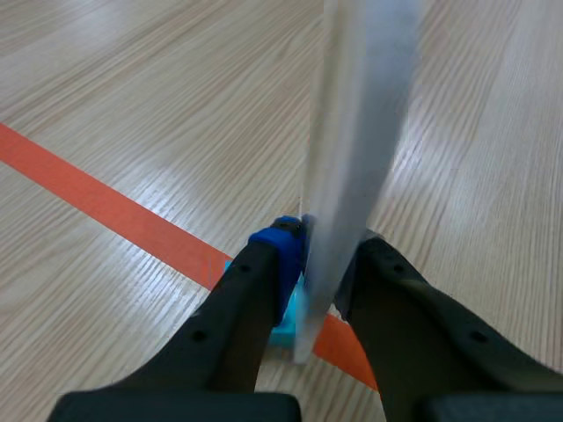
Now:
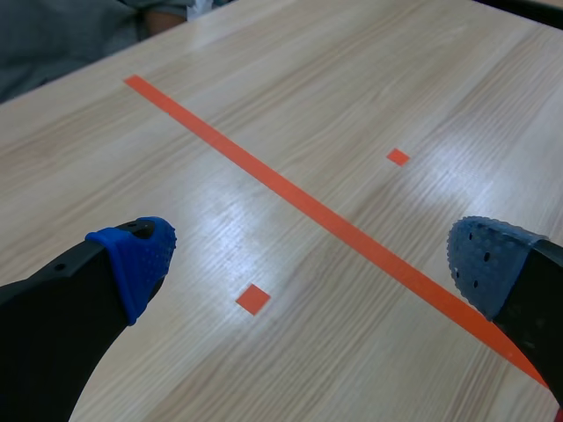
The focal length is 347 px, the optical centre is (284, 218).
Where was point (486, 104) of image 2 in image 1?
[437, 50]
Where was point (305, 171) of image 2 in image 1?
[174, 183]
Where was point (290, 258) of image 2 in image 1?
hidden
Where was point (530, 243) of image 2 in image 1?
on the gripper
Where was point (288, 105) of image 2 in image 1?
[146, 75]
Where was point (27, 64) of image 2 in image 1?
out of view
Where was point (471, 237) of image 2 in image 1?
on the gripper
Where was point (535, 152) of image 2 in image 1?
[515, 111]
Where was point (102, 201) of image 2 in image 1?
out of view
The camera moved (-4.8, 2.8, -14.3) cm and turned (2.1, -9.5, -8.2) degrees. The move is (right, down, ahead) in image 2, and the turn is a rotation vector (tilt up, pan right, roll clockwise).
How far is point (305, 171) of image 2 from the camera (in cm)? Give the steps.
Same point in image 1: (174, 183)
Lens distortion: small
Without the rotation = (174, 183) rotated by (-2.1, 9.5, 8.2) degrees = (240, 186)
Parallax in x = 240 - 305 = -65 px
Pixels from centre = 240 - 284 = -44 px
Depth = (focal length × move right - pixels from centre × move ahead) / parallax = (347 × (-4.8) - (-44) × (-14.3)) / (-65) = (-1665.6 - 629.2) / (-65) = -2294.8 / (-65) = 35.3 cm
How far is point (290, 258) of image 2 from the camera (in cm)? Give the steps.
Same point in image 1: hidden, so can't triangulate
Depth by eye ≈ 29.3 cm
